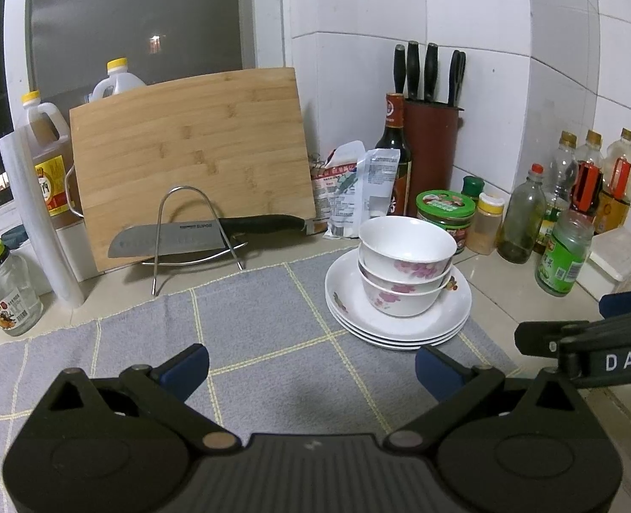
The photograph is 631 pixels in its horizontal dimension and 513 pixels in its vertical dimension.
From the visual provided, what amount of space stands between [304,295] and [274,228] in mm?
109

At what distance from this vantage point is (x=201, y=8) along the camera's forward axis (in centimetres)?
43.9

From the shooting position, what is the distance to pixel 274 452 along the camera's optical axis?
1.99 inches

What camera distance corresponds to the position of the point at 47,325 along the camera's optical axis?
1.184 feet

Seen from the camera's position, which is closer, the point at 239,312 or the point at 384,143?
the point at 239,312

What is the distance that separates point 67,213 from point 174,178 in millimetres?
213

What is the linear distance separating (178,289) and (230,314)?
106 mm

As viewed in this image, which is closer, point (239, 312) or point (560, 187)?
point (239, 312)

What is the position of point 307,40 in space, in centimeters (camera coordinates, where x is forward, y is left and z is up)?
(46.9, 1.2, 38.6)

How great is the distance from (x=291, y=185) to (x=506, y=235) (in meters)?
0.373

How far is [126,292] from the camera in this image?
0.432m

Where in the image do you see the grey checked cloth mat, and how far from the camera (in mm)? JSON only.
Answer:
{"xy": [248, 327], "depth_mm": 374}

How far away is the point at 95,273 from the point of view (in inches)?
18.39

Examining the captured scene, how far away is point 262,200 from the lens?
46.3cm

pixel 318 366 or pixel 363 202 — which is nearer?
pixel 318 366

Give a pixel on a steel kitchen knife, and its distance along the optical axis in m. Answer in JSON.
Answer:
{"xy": [180, 237], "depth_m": 0.419}

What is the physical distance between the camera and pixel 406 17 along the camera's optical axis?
18.54 inches

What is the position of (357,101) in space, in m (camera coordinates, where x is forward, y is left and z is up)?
(0.538, -0.078, 0.289)

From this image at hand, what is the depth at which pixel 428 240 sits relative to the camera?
36.2 cm
